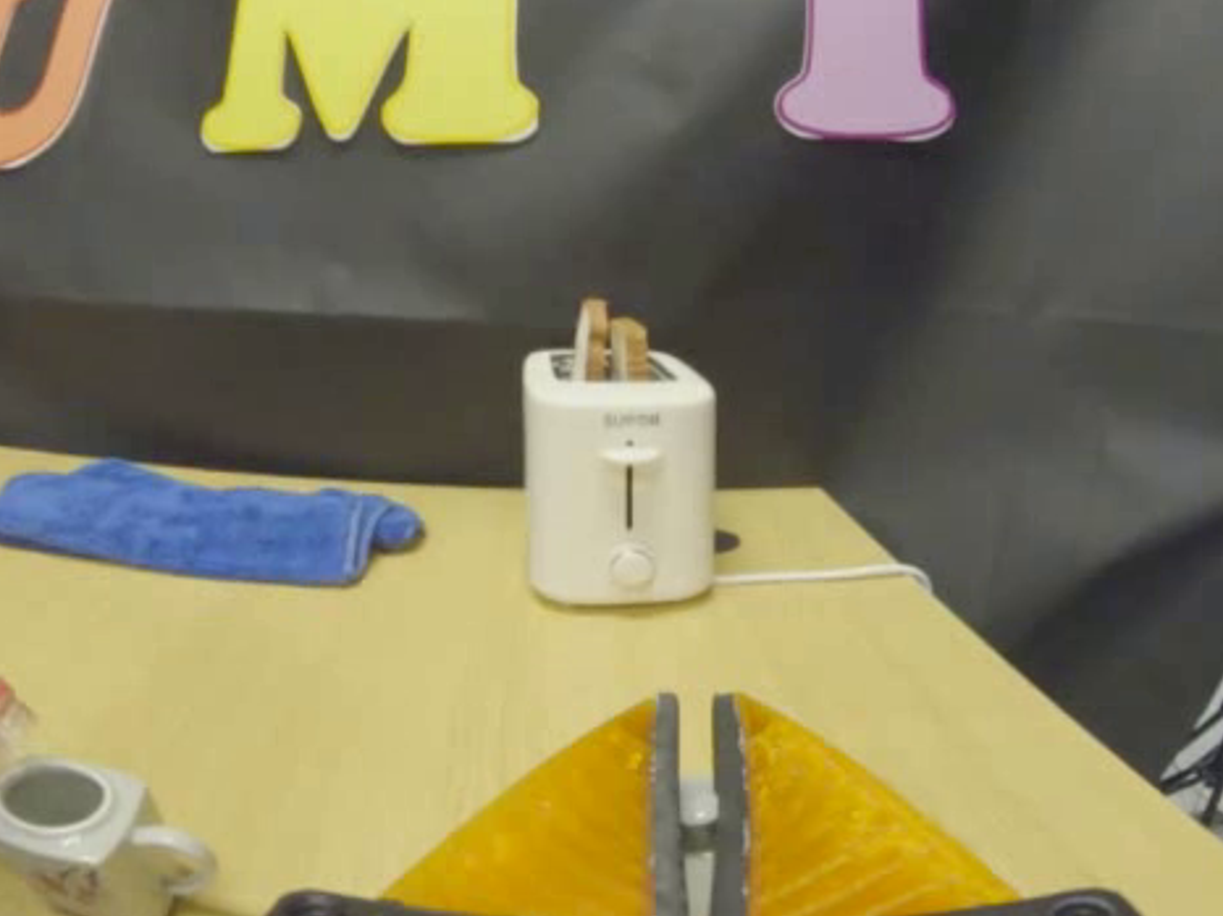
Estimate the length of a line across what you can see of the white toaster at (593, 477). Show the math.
True size ≈ 12.0 cm
Opposite edges: (526, 477), (715, 477)
Size in the image = 715 − 526 = 189 px
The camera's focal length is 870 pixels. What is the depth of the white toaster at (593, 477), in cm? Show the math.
Distance from the camera = focal length × true size / size in the image = 870 × 12.0 / 189 = 55.2 cm
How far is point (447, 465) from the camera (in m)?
0.782
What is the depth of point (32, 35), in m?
0.675
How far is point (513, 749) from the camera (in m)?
0.367
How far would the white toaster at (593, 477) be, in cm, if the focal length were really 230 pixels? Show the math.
Distance from the camera = focal length × true size / size in the image = 230 × 12.0 / 189 = 14.6 cm
